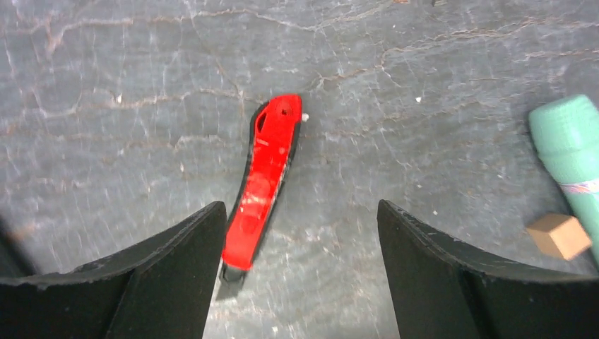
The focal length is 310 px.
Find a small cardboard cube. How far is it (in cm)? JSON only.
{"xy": [559, 235], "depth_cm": 23.1}
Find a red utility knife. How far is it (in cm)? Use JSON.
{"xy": [265, 180], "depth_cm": 23.1}
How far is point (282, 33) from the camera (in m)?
0.26
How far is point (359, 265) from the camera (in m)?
0.26
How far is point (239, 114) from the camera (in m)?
0.26
